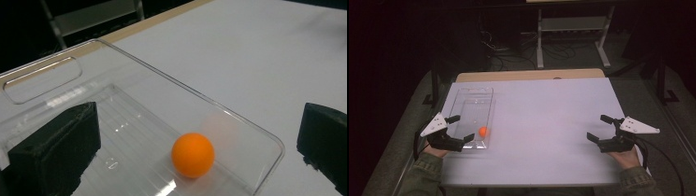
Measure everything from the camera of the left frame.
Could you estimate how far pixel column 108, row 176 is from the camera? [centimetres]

21.1cm.

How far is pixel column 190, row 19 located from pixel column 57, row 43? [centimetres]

146.7cm.

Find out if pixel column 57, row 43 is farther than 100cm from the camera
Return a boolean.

True

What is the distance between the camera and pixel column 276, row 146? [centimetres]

13.5cm.

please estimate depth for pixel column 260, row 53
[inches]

14.7in.

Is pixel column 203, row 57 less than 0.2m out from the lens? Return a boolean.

False

